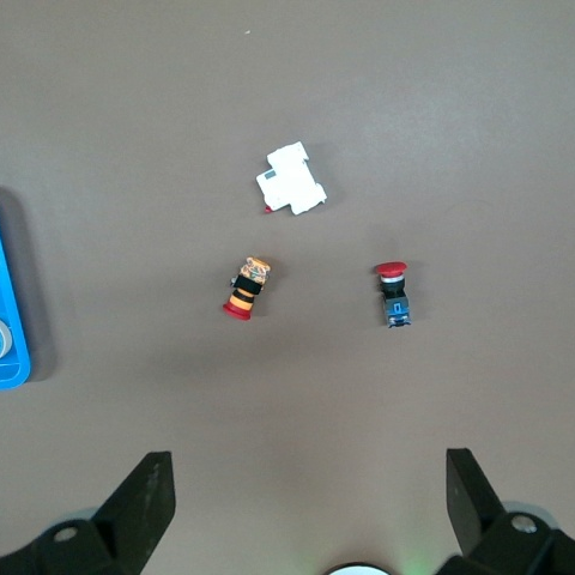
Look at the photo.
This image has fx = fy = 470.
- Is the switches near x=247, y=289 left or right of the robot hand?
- Should be left.
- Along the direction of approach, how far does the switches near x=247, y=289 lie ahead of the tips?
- Around 424 mm forward.
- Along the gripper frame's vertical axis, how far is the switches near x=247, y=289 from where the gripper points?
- 11 mm up in the wrist view.
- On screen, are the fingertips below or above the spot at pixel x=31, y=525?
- In the picture, the fingertips are above the spot at pixel x=31, y=525.
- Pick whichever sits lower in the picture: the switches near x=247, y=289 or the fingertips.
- In the picture, the fingertips appear lower than the switches near x=247, y=289.
